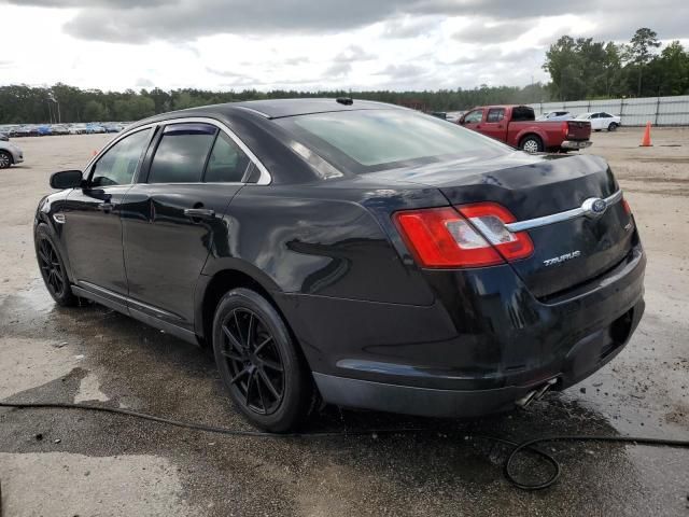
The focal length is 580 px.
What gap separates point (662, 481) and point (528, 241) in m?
1.19

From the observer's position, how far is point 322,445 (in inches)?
112

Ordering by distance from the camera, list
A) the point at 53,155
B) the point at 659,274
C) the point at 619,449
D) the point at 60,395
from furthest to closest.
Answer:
1. the point at 53,155
2. the point at 659,274
3. the point at 60,395
4. the point at 619,449

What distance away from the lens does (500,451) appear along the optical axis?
8.87 ft

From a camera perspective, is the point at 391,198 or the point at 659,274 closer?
the point at 391,198

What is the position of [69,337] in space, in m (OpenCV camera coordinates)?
(-2.13, 0.61, 4.51)

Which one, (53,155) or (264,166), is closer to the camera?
(264,166)

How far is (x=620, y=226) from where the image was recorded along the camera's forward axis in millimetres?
2742

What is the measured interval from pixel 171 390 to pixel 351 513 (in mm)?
1621

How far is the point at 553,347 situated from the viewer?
7.36 ft

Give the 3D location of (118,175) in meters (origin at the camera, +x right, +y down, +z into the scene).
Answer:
(-1.60, -0.59, 4.11)

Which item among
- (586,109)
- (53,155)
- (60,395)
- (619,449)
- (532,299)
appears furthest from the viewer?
(586,109)

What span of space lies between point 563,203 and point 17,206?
11.9 metres

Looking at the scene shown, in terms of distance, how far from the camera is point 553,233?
91.2 inches

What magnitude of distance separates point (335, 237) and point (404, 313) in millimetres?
439

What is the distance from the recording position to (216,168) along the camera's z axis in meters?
3.19

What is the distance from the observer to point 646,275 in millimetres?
5387

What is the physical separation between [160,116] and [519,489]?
3050 millimetres

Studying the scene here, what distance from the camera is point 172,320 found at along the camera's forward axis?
3.47 meters

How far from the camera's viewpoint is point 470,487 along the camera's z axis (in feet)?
8.08

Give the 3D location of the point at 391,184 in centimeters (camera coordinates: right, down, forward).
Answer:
(19, -30, 239)

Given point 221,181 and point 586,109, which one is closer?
point 221,181

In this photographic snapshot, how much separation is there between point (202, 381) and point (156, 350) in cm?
72
